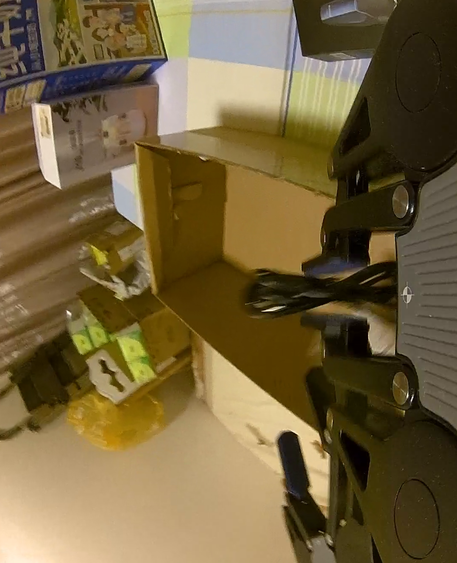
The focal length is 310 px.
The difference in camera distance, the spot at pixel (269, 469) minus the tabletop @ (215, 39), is 1110 mm.
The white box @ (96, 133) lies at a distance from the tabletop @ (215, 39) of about 217 mm.
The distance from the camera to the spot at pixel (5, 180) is 1088 mm.
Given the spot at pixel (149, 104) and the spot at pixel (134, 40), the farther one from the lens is the spot at pixel (149, 104).
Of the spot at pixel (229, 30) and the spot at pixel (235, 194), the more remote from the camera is the spot at pixel (235, 194).
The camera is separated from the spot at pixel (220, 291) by 436 mm.
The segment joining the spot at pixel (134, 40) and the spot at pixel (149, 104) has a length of 114 mm.
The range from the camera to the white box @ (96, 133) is 405 mm.
